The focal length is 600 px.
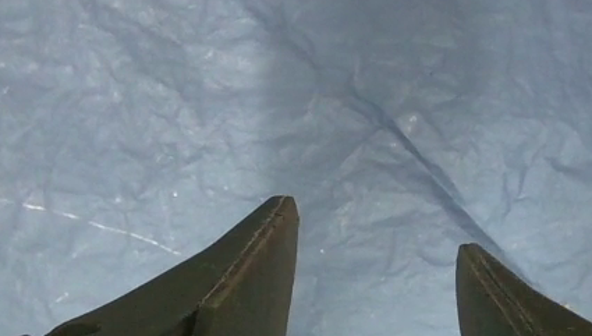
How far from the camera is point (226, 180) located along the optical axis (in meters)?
0.302

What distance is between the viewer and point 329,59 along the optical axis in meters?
0.295

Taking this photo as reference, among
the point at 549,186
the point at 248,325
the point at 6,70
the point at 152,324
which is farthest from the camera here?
the point at 549,186

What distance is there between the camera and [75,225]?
300mm

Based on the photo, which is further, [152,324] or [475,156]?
[475,156]

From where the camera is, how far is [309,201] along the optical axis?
1.005 feet

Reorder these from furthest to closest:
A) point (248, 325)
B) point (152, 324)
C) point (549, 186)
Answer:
point (549, 186)
point (248, 325)
point (152, 324)

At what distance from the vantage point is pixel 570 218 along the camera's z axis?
31.1cm

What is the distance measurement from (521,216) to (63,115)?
0.234 m

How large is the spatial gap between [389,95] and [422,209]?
0.062 meters

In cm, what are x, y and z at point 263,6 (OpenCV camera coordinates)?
(-1.4, -7.6, 28.9)

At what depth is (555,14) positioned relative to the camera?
295 mm

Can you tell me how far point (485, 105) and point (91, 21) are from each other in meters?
0.192

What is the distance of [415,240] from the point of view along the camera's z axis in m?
0.312

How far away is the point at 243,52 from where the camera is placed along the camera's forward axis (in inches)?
11.50

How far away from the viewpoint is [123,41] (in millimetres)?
287

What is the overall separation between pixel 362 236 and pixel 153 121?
4.62 inches

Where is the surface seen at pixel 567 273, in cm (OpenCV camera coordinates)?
(15.2, 5.9, 32.0)

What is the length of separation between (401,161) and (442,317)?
0.089 metres

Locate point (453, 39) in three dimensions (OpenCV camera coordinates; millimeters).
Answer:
(79, -64, 295)

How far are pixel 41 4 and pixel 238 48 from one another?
0.088m

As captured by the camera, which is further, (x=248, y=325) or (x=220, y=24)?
(x=220, y=24)
